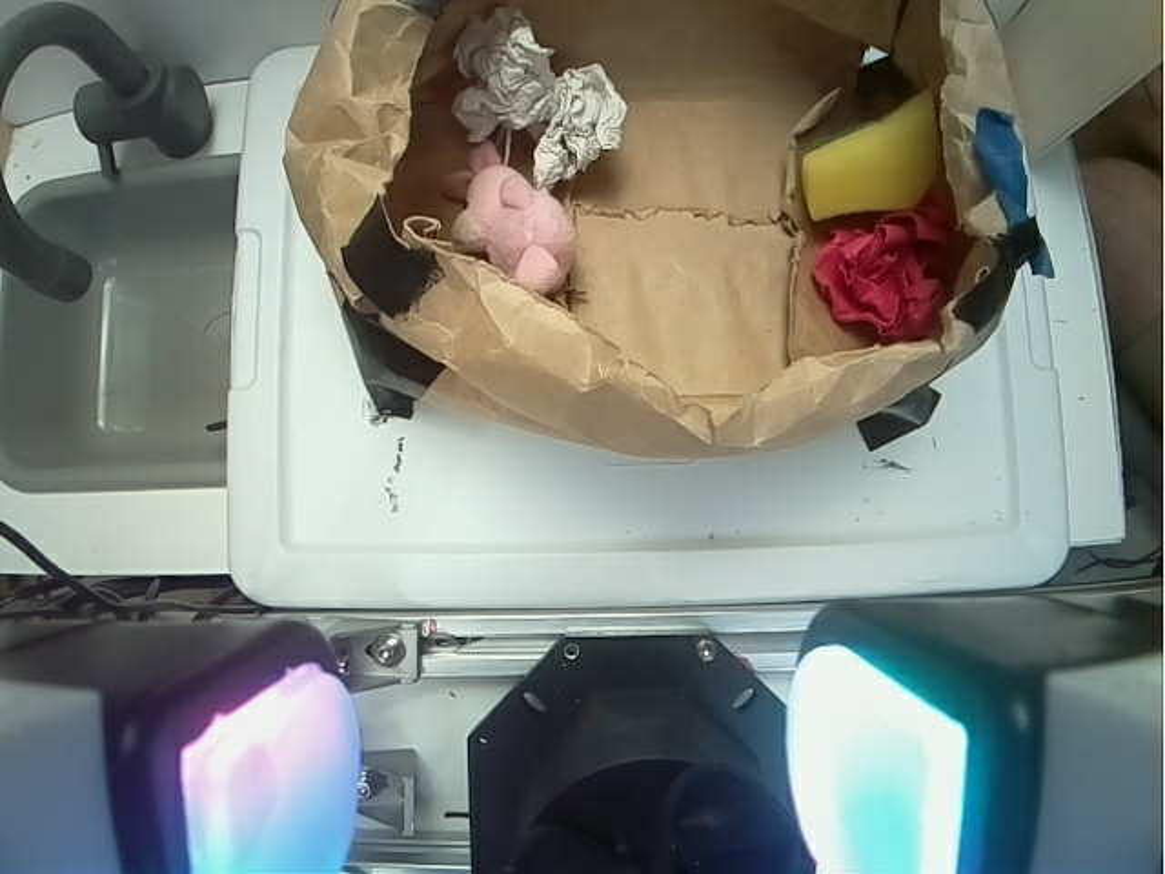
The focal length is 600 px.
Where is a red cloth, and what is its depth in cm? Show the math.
Position in the image: (883, 274)
Opposite edges: (826, 302), (951, 259)
Apparent size = √((951 - 826)² + (302 - 259)²) = 132 px
Physical size ≈ 5.3 cm
Depth = focal length · physical size / apparent size = 600 · 5.3 / 132 = 24.1 cm
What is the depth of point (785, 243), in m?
0.29
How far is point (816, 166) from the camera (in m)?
0.26
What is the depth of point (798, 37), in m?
0.28
